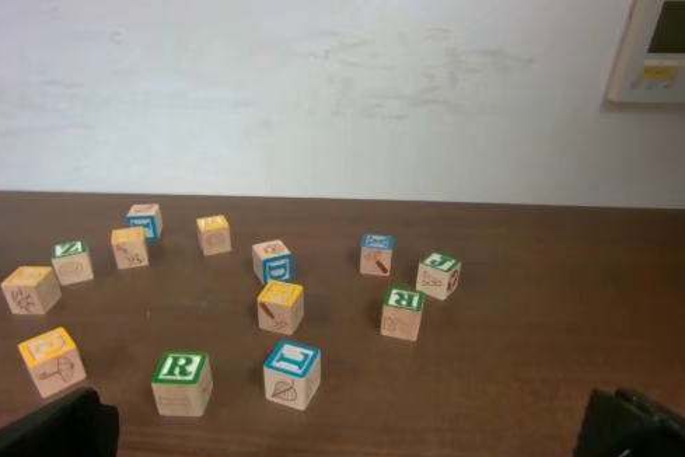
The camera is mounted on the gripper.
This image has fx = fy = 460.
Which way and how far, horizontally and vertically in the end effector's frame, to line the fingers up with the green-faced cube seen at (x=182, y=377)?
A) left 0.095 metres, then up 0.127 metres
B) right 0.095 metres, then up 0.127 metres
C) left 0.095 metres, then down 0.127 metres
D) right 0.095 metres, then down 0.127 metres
C) left 0.095 metres, then down 0.127 metres
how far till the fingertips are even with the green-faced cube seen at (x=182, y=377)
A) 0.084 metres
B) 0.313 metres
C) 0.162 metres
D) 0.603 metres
C) 0.162 metres
